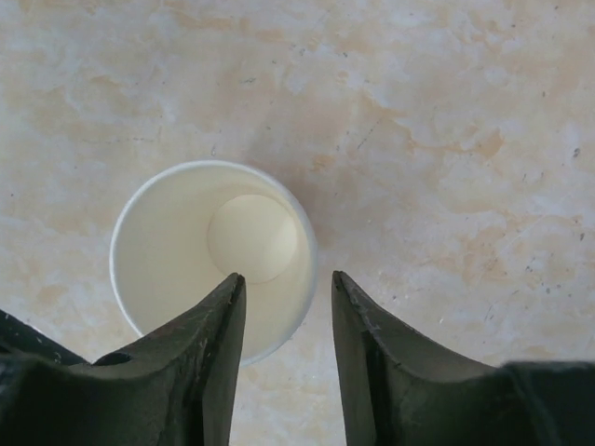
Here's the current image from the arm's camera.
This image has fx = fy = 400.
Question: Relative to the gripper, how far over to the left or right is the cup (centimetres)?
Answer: 5.5 to the left

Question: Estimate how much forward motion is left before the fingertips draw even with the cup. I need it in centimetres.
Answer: 9.9

